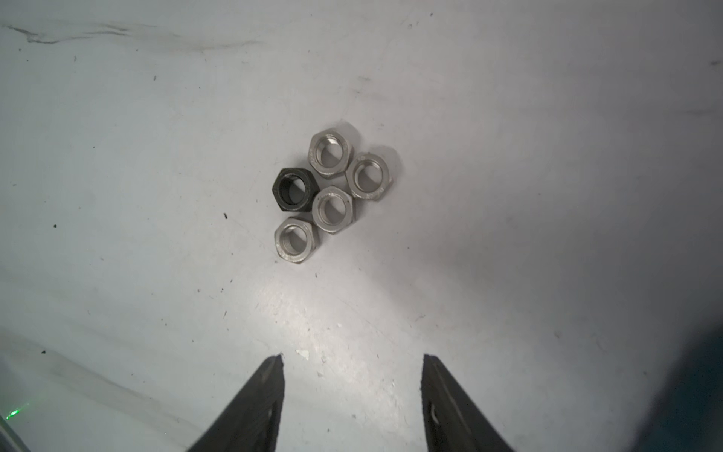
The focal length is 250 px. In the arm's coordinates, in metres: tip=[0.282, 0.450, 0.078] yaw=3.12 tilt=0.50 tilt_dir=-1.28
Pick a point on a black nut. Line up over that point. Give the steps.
Black nut: at (290, 174)
Going straight down, the gripper lands at: (372, 319)
Offset right in the image ≈ -0.046 m
Offset up in the image ≈ 0.077 m
Image right, in the arm's axes = (cos(yaw), sin(yaw)) = (cos(3.12), sin(3.12)) = (-1.000, 0.022)
Image up, in the arm's axes = (-sin(yaw), cos(yaw)) = (-0.022, -1.000)
Move = offset right × image right + offset up × image up = -0.046 × (-1.000, 0.022) + 0.077 × (-0.022, -1.000) = (0.044, -0.078) m
New position = tip + move = (0.282, 0.450) + (0.044, -0.078) = (0.326, 0.372) m
Length of the move = √(0.044² + (-0.078)²) = 0.090 m
Lined up before moving (within 0.02 m)? 0.090 ≥ 0.02, so no
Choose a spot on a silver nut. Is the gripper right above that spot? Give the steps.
Silver nut: at (332, 192)
Going straight down, the gripper lands at: (372, 319)
Offset right in the image ≈ -0.021 m
Offset up in the image ≈ 0.069 m
Image right, in the arm's axes = (cos(yaw), sin(yaw)) = (cos(3.12), sin(3.12)) = (-1.000, 0.022)
Image up, in the arm's axes = (-sin(yaw), cos(yaw)) = (-0.022, -1.000)
Move = offset right × image right + offset up × image up = -0.021 × (-1.000, 0.022) + 0.069 × (-0.022, -1.000) = (0.019, -0.069) m
New position = tip + move = (0.282, 0.450) + (0.019, -0.069) = (0.301, 0.381) m
Length of the move = √(0.019² + (-0.069)²) = 0.072 m
Lined up (within 0.02 m)? 0.072 ≥ 0.02, so no
